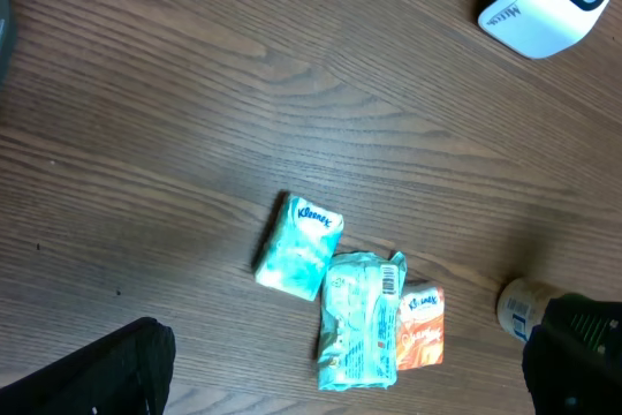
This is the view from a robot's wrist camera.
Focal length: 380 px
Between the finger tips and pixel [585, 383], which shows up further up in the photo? The finger tips
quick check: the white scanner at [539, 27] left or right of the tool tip Right
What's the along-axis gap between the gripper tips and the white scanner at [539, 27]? 299 millimetres
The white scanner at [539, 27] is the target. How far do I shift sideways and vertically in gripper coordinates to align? Right: 175 millimetres / up: 71 millimetres
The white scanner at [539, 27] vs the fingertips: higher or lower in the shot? Higher
